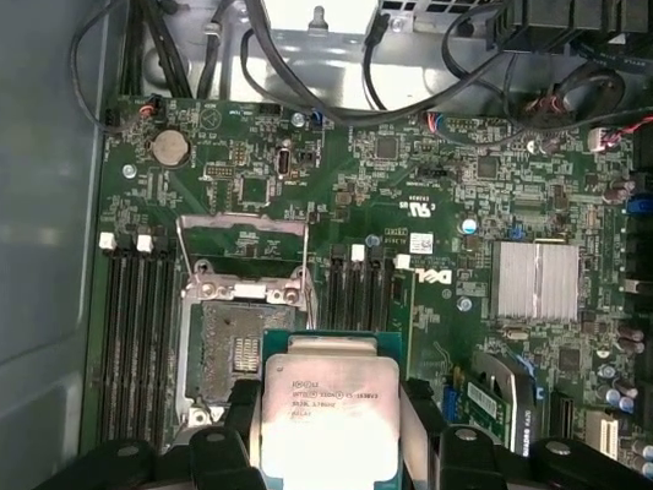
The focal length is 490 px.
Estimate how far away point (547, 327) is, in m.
0.27
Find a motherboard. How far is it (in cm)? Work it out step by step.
Pixel: (251, 219)
Edges: (93, 272), (633, 292)
Size in pixels = √((633 - 93)² + (292 - 272)²) = 540 px
True size ≈ 30.6 cm
Depth = focal length × true size / size in pixels = 490 × 30.6 / 540 = 27.8 cm
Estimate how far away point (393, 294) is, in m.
0.26
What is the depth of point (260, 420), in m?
0.15
